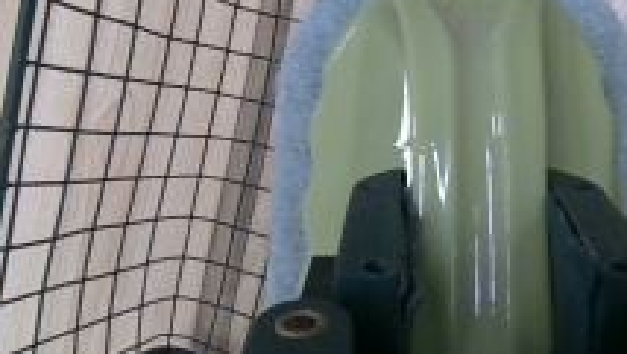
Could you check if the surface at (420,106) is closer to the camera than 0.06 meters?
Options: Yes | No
No
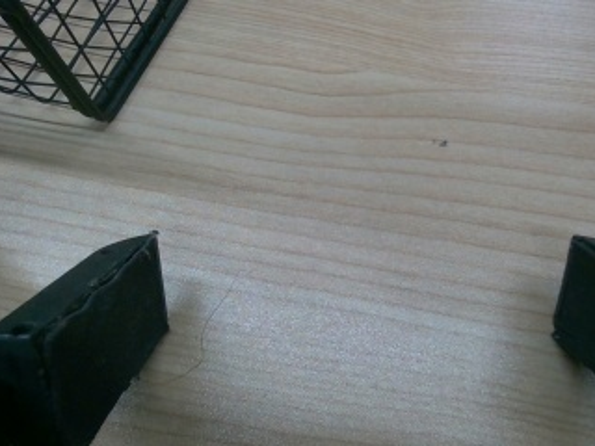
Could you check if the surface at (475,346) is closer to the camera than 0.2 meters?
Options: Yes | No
Yes
